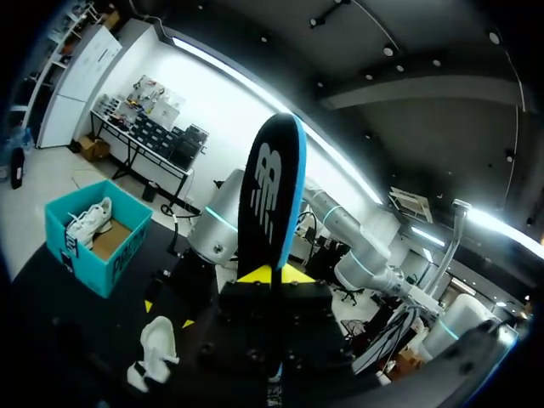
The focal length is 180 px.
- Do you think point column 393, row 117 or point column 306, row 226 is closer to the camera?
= point column 393, row 117
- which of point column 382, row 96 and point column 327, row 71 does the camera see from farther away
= point column 327, row 71
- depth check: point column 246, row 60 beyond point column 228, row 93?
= no
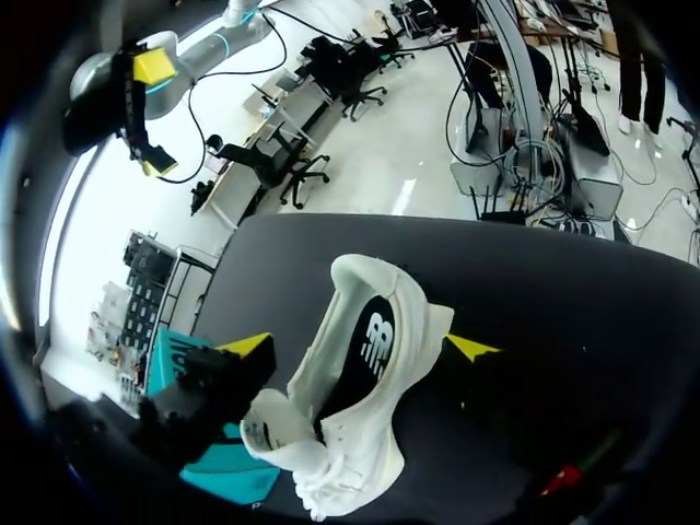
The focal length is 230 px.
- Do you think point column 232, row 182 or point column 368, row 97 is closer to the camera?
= point column 368, row 97
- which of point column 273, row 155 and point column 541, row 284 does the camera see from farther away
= point column 273, row 155
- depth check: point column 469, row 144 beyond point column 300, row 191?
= no
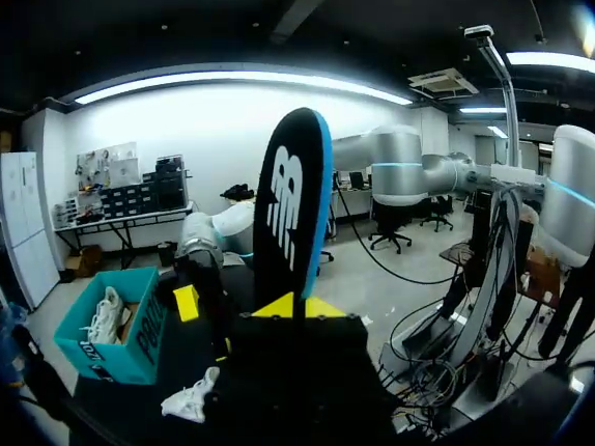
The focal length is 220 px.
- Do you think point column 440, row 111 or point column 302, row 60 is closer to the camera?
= point column 302, row 60
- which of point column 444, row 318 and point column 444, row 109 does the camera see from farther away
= point column 444, row 109
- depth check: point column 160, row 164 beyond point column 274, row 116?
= no
